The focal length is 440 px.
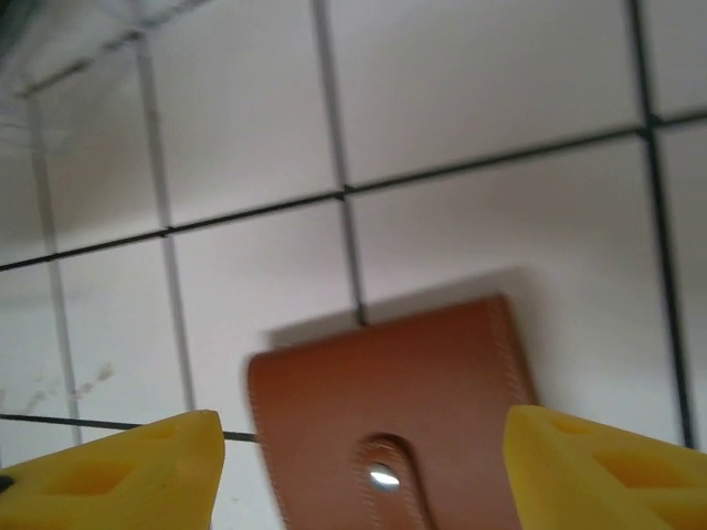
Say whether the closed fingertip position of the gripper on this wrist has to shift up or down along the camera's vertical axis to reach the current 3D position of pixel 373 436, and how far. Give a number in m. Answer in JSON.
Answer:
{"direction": "down", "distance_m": 0.022}

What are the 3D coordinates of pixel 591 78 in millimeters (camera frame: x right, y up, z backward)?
(71, 57, -129)

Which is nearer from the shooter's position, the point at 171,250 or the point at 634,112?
the point at 634,112

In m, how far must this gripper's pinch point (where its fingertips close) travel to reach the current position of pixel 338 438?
0.067

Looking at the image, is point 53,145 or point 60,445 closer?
point 53,145

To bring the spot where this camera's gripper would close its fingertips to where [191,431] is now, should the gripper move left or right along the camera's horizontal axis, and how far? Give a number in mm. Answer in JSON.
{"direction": "left", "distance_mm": 31}

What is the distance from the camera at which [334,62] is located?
166mm

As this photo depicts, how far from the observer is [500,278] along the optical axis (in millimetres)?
144

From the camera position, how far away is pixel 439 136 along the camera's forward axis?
15.0 centimetres

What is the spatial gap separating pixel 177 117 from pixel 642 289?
7.90 inches

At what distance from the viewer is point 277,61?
17.8cm

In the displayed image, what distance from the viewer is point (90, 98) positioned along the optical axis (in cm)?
23.1

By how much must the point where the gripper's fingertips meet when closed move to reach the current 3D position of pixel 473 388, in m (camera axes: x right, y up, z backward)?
(0.035, -0.002, -0.040)

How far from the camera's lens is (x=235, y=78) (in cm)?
18.8

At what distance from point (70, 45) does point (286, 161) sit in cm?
15.6

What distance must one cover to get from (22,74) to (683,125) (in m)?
0.315

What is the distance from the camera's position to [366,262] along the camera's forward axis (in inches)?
6.54

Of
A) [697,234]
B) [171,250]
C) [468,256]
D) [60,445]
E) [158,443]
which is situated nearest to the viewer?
[158,443]

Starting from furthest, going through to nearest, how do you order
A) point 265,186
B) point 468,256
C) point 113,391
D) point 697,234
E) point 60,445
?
point 60,445, point 113,391, point 265,186, point 468,256, point 697,234

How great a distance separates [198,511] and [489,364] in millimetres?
88

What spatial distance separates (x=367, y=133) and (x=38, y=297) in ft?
0.780

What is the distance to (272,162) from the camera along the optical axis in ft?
0.598

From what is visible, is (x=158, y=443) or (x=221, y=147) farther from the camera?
(x=221, y=147)

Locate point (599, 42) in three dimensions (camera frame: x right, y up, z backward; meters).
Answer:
(0.072, 0.067, -0.127)

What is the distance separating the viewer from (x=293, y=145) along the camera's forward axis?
0.177 metres

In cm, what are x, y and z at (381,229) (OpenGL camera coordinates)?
(1.1, 1.5, -16.2)
